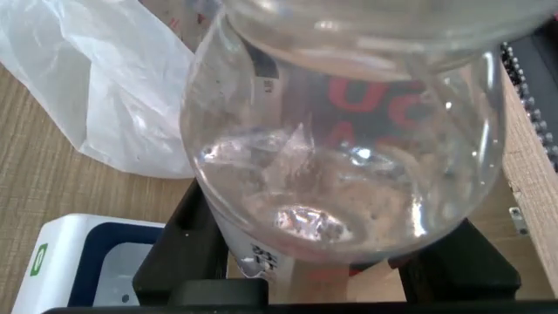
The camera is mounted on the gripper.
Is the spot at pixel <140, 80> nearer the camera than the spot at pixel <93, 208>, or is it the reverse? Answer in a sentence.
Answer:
For the spot at pixel <140, 80> versus the spot at pixel <93, 208>, closer to the camera is the spot at pixel <140, 80>.
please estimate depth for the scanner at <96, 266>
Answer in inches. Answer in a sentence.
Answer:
The scanner at <96, 266> has a depth from the camera of 7.8 inches.
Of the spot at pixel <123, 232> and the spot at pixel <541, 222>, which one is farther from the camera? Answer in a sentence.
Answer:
Between the spot at pixel <541, 222> and the spot at pixel <123, 232>, the object deeper in the scene is the spot at pixel <123, 232>.
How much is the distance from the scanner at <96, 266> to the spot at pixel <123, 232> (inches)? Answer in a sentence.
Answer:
The straight-line distance between the scanner at <96, 266> and the spot at pixel <123, 232> is 1.1 inches.
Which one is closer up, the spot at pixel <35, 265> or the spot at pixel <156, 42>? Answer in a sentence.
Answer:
Of the spot at pixel <35, 265> and the spot at pixel <156, 42>, the camera is closer to the spot at pixel <156, 42>.
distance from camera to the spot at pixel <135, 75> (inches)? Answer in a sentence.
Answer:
The camera is separated from the spot at pixel <135, 75> by 6.9 inches.
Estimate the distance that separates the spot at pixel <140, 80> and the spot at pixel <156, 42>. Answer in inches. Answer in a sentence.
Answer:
distance from the spot at pixel <140, 80> to the spot at pixel <156, 42> is roughly 1.0 inches
